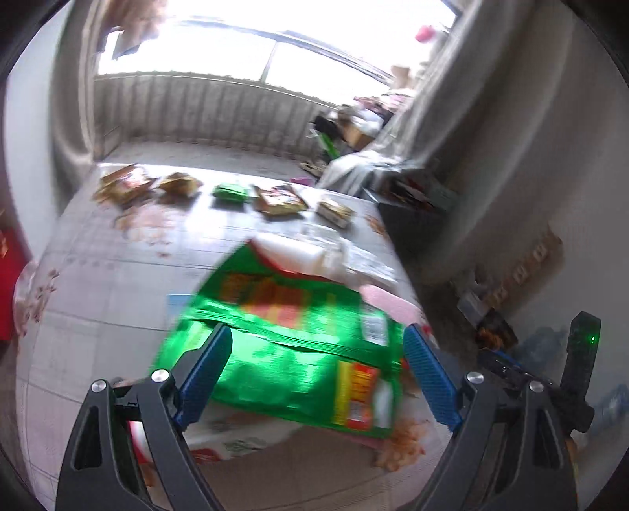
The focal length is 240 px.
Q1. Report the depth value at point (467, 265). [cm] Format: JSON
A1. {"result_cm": 140.6}

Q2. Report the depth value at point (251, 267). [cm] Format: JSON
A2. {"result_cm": 23.6}

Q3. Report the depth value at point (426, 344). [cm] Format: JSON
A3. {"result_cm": 9.1}

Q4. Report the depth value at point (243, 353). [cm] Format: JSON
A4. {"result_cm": 17.0}

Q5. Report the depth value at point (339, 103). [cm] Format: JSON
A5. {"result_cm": 172.6}

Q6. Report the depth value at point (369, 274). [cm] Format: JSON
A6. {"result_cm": 38.7}

